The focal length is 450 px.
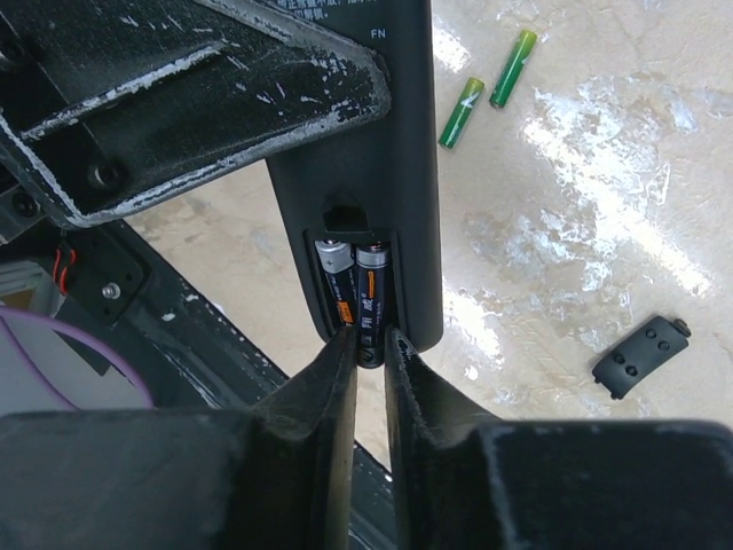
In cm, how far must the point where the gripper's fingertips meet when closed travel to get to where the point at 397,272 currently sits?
3.0

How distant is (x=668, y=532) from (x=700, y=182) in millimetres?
300

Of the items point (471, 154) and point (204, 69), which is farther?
point (471, 154)

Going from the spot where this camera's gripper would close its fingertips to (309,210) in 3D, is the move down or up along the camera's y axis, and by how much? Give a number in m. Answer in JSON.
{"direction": "up", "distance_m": 0.037}

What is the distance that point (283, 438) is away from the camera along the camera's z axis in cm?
4.2

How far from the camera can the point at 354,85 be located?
93 mm

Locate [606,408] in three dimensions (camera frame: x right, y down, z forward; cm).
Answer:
(15.7, 8.6, 30.5)

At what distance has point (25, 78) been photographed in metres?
0.10

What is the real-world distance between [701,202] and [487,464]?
30.2 centimetres

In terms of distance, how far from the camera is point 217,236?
13.62 inches

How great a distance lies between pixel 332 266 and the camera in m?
0.13

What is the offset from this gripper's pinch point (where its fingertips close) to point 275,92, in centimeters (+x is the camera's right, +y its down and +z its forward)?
(-2.0, -5.9, -5.3)

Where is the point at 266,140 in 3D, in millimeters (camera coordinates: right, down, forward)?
(-25, -32, 102)

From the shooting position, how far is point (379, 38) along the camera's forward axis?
93 mm

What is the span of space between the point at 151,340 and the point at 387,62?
0.35 metres

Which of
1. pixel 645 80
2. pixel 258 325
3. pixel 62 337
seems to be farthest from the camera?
pixel 62 337

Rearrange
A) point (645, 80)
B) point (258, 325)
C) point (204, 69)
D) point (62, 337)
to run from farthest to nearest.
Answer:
point (62, 337) > point (258, 325) > point (645, 80) > point (204, 69)

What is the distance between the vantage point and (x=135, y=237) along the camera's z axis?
361 millimetres

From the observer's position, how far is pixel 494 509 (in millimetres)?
32

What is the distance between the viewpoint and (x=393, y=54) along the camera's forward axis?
9.5cm

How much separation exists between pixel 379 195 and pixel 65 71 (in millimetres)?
76

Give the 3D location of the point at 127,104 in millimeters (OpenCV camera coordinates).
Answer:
(-57, -41, 102)

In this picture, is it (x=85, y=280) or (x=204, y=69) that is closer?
(x=204, y=69)

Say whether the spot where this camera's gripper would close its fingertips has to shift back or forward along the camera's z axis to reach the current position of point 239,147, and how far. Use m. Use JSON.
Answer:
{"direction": "back", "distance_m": 0.045}

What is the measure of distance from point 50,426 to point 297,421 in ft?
0.14

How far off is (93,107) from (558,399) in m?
0.31

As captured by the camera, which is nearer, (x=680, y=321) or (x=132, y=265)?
(x=680, y=321)
